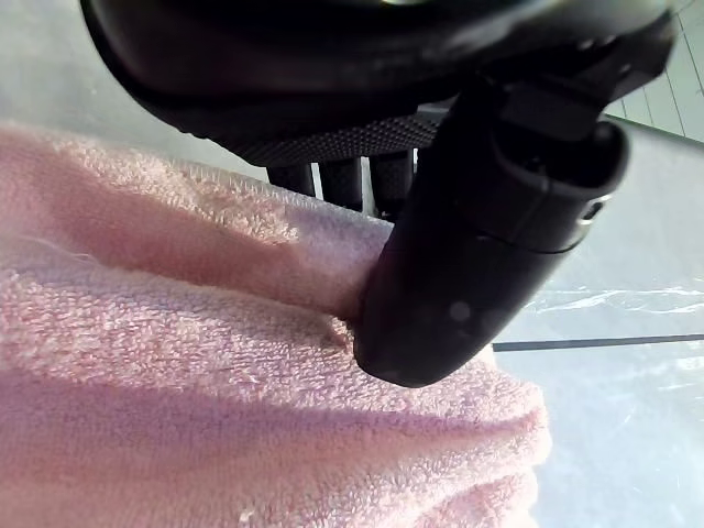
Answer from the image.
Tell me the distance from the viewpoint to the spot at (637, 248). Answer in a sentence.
I'd estimate 32.2cm.
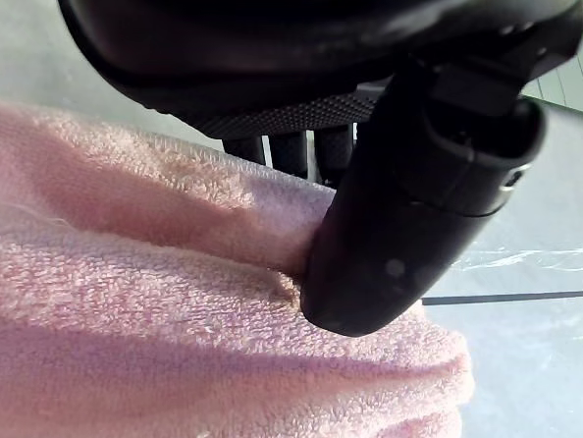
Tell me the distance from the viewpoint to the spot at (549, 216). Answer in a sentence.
I'd estimate 30.2cm.
